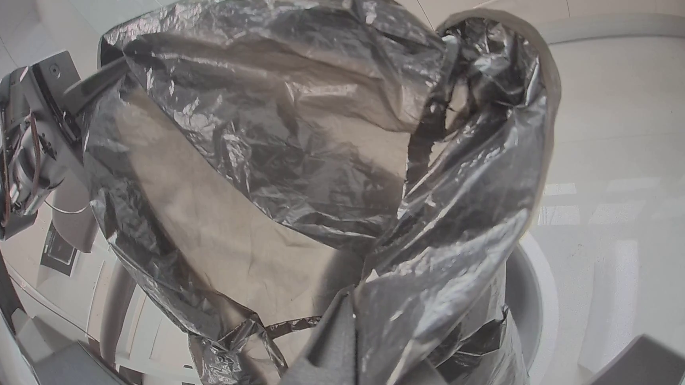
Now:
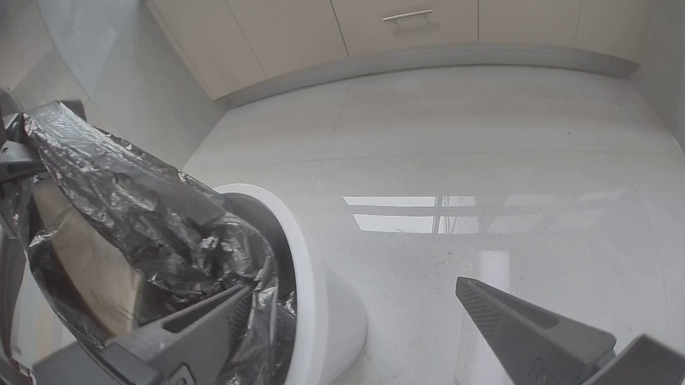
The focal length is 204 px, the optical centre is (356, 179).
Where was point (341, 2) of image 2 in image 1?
out of view
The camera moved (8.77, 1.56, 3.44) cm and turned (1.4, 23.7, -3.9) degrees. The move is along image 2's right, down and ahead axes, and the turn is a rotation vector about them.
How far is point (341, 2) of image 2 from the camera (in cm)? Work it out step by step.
Match in image 1: out of view, so can't triangulate
Estimated depth ≈ 51.7 cm
